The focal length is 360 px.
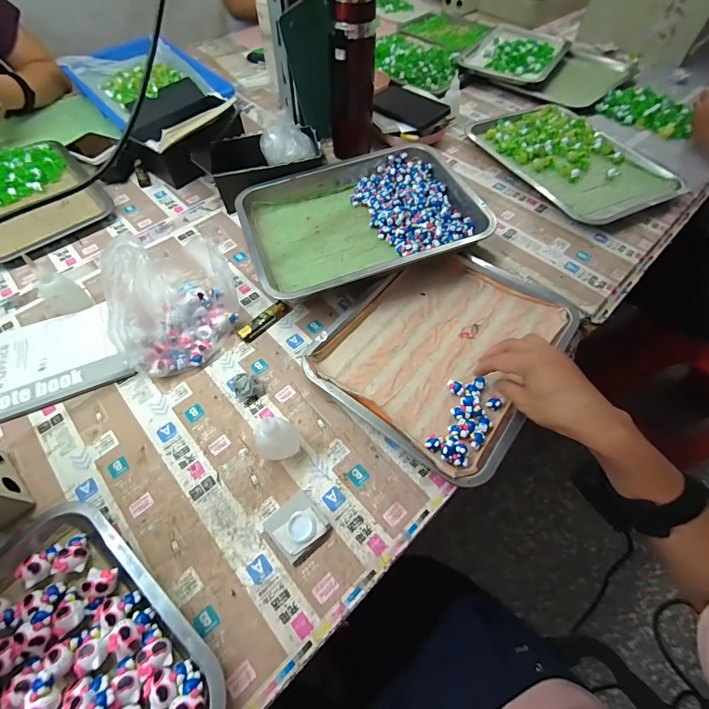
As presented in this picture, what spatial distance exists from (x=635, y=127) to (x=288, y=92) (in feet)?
2.186

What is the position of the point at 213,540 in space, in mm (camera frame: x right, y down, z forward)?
(-140, 186, 355)

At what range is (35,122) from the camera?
0.755m

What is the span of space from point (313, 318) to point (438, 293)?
0.620 feet

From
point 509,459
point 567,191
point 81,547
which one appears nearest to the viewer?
point 81,547

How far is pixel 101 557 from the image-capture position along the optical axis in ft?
1.125

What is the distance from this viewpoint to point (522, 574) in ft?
2.944

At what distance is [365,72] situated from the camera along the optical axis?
562 mm

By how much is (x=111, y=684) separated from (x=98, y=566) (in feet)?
0.316

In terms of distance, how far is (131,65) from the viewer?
0.821 meters

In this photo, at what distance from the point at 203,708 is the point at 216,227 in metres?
0.599

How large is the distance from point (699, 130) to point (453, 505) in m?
0.940

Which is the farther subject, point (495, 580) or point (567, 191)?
point (495, 580)

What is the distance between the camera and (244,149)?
600 mm

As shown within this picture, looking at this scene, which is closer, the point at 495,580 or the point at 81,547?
the point at 81,547

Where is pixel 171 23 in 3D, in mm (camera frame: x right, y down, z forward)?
(-815, -1473, 1581)

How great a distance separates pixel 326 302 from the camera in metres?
0.518

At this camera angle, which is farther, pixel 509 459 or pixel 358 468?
pixel 509 459

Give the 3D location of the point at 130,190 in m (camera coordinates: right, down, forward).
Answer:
(-0.410, -0.300, 0.651)

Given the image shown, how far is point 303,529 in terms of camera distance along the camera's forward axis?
1.147ft

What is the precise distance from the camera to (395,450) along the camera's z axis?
404mm

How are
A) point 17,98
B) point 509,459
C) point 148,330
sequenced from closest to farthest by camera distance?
point 148,330 → point 17,98 → point 509,459

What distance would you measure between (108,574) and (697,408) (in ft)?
4.633
